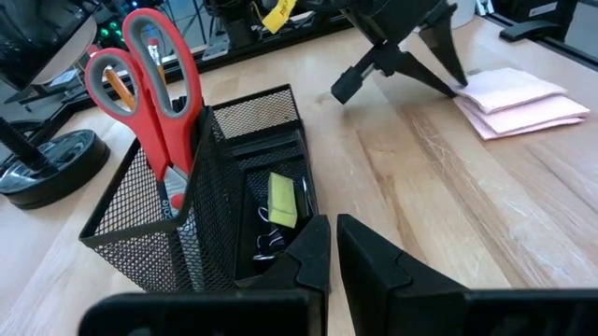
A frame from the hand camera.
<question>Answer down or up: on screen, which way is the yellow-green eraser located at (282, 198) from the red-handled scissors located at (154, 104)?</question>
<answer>down</answer>
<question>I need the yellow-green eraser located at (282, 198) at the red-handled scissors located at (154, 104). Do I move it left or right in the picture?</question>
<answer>left</answer>
